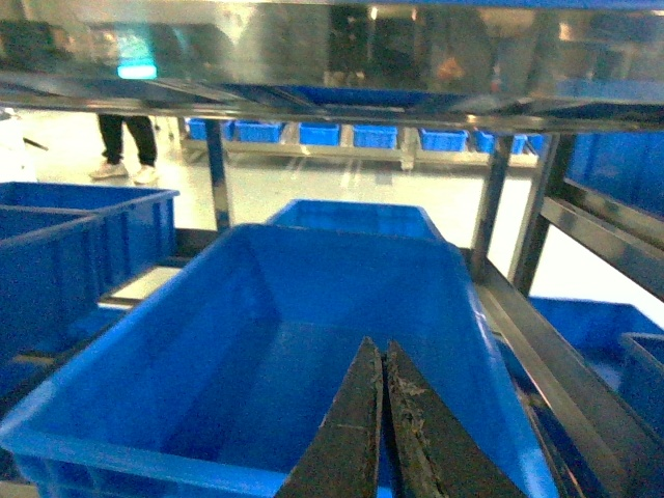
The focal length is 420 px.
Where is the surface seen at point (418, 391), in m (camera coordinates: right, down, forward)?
(0.016, 0.025, 0.079)

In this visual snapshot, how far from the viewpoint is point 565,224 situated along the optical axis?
0.831 meters

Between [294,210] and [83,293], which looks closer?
[83,293]

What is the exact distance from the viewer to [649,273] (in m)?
0.582

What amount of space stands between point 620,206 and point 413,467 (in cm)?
81.5

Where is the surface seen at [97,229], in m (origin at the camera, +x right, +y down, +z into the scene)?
(-0.433, -0.055, 0.752)

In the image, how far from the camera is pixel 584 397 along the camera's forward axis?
54.8 centimetres

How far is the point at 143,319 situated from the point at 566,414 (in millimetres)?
539

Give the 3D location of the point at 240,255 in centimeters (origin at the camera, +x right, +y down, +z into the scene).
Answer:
(-14.1, -0.6, 60.9)

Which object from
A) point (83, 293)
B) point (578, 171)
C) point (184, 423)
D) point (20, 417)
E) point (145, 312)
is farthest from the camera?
point (578, 171)

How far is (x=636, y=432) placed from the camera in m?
0.449

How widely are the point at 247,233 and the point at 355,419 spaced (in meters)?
0.574

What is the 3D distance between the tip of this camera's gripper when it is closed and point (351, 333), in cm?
55.7

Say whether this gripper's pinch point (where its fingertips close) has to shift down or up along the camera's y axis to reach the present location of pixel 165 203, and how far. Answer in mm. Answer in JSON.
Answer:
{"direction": "up", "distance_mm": 162}

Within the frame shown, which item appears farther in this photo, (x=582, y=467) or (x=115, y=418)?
(x=582, y=467)

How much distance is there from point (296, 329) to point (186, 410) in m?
0.223

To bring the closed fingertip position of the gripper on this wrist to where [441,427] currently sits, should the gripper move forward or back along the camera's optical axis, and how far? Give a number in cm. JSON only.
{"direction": "back", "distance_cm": 3.0}

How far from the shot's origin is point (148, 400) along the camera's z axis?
38.5 centimetres

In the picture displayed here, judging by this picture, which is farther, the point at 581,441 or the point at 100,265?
the point at 100,265

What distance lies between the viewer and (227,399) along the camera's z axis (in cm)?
50.6

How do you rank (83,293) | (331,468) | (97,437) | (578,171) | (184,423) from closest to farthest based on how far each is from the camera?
(331,468)
(97,437)
(184,423)
(83,293)
(578,171)

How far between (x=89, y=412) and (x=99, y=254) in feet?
1.805

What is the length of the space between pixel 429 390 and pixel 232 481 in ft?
0.588

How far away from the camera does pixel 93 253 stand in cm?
73.6

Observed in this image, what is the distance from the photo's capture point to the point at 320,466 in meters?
0.063

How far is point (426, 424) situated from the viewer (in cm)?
7.2

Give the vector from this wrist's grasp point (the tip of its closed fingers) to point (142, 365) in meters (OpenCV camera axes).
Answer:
(-0.182, 0.071, 0.270)
